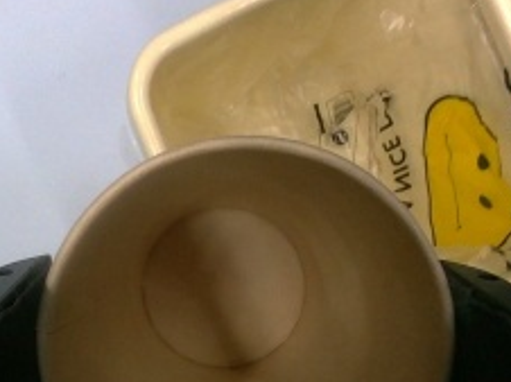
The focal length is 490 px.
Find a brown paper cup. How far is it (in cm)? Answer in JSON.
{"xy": [247, 333], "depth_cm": 15.9}
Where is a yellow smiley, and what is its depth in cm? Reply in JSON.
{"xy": [473, 172], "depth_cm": 25.2}
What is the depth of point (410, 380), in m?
0.089
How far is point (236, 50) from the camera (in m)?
0.225
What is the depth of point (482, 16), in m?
0.203
